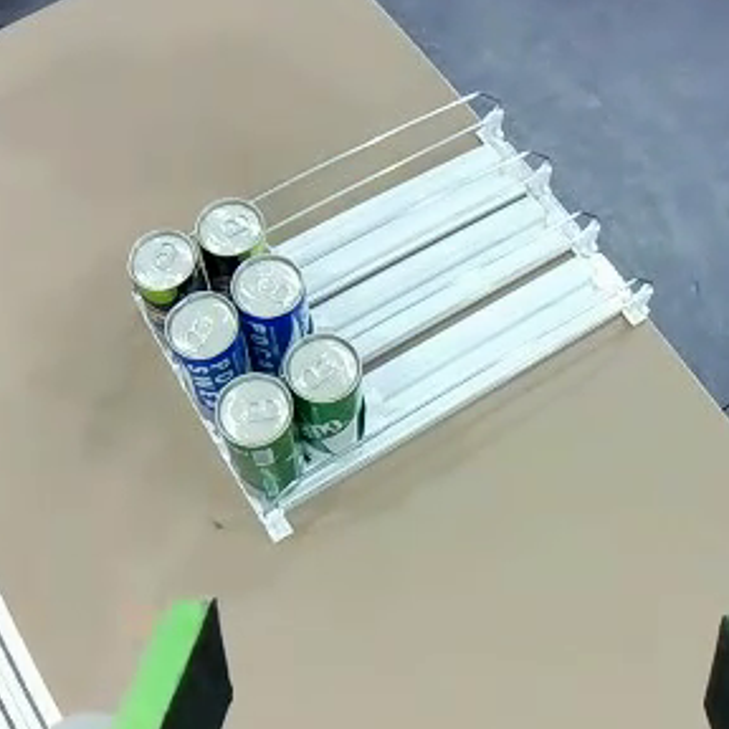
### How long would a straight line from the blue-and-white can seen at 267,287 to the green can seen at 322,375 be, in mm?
about 79 mm

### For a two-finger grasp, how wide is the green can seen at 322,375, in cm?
about 4.7 cm

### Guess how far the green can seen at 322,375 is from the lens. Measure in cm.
about 60.3 cm

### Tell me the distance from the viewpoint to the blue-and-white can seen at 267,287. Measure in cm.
about 62.6 cm

